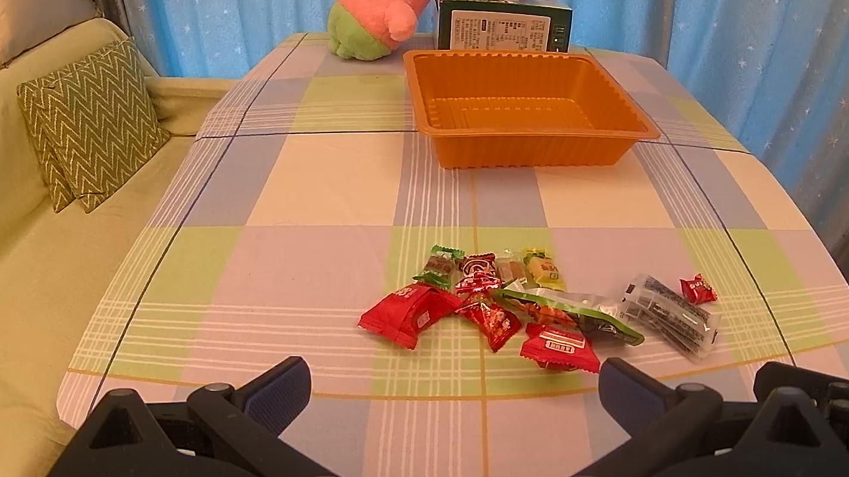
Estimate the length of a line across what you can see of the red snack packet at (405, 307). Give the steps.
Actual span: about 3.5 cm
Edges: (392, 293), (425, 329)
Span in the image = sqrt((425 - 392)^2 + (329 - 293)^2) = 49 px
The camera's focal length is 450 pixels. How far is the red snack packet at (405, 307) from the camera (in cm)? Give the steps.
Distance from the camera = focal length * actual span / span in the image = 450 * 3.5 / 49 = 32.1 cm
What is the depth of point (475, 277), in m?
0.341
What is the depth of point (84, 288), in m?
0.700
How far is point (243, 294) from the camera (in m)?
0.340
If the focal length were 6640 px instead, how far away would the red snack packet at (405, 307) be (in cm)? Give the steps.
Distance from the camera = focal length * actual span / span in the image = 6640 * 3.5 / 49 = 474.3 cm
